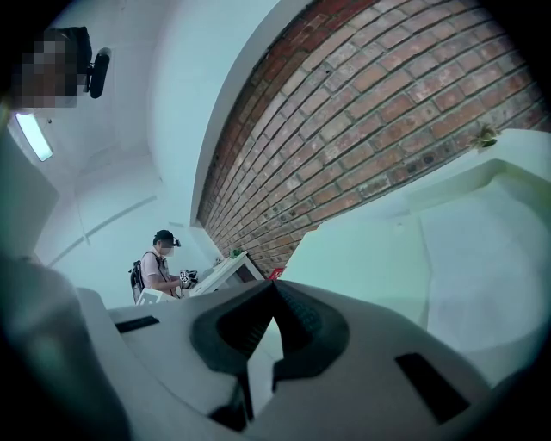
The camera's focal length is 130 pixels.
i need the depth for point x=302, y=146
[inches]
17.9
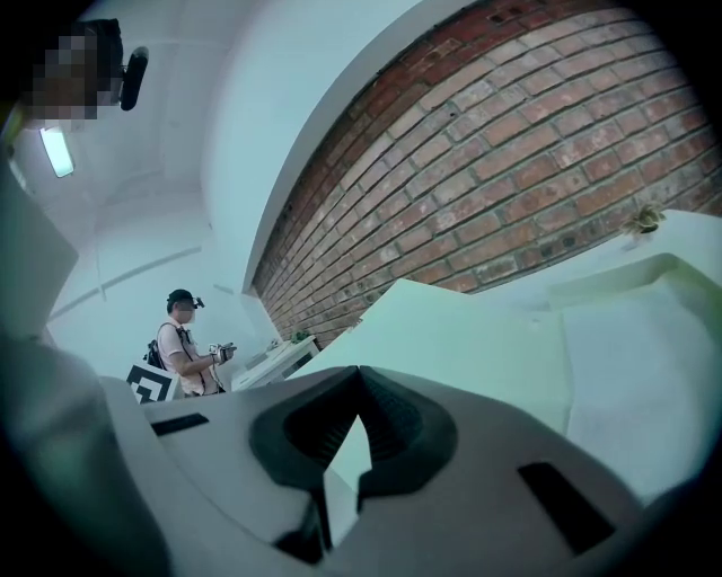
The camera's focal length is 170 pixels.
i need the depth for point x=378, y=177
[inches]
18.7
